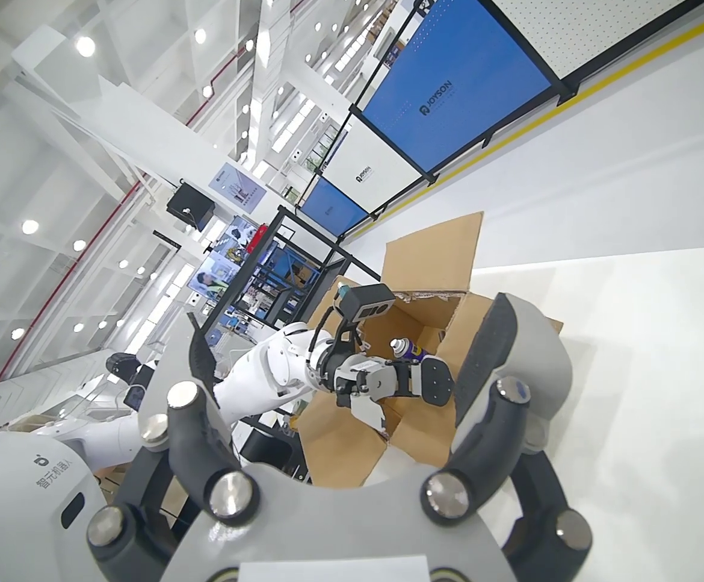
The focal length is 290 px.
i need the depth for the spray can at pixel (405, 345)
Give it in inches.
about 22.7 inches
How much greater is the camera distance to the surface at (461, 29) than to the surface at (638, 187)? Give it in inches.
about 30.3 inches
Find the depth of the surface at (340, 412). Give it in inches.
about 20.3 inches
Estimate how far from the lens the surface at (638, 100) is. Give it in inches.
about 51.2 inches
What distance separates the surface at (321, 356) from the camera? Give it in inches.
about 16.1 inches
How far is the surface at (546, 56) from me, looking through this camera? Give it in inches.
about 68.6 inches
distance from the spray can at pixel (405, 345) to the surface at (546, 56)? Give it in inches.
about 91.5 inches
